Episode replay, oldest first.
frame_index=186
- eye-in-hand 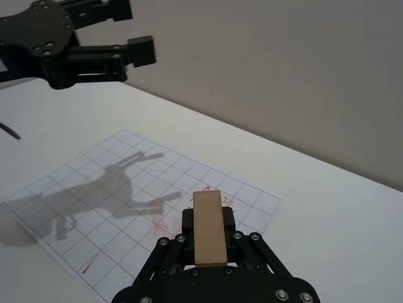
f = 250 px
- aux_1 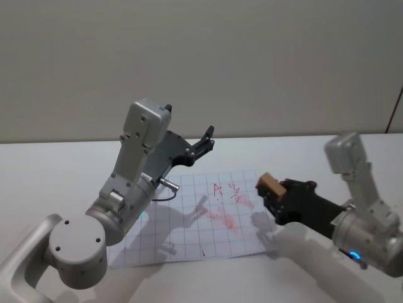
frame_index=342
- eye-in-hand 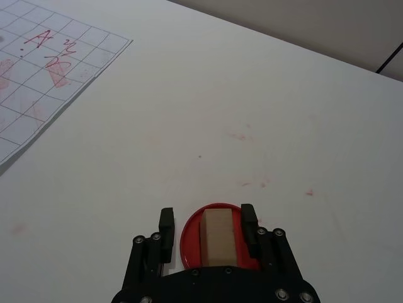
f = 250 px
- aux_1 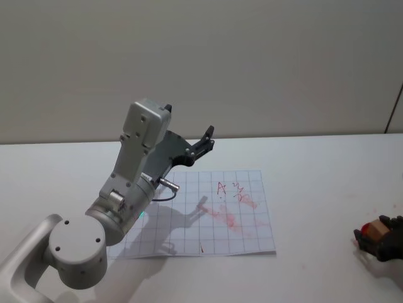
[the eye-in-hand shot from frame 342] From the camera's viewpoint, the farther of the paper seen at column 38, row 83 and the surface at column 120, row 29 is the surface at column 120, row 29.
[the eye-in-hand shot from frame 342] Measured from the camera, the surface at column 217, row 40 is 325mm away.
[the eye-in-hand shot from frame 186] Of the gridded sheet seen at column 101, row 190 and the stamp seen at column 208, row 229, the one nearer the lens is the stamp.
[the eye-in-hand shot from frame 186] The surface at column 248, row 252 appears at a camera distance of 131mm.
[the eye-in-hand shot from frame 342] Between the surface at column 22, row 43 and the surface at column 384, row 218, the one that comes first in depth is the surface at column 384, row 218.
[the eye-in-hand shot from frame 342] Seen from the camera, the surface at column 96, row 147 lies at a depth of 227mm.
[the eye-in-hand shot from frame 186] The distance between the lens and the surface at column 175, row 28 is 430mm.
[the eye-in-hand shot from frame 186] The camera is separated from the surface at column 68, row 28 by 189mm.
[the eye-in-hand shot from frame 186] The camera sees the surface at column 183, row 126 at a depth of 435mm.
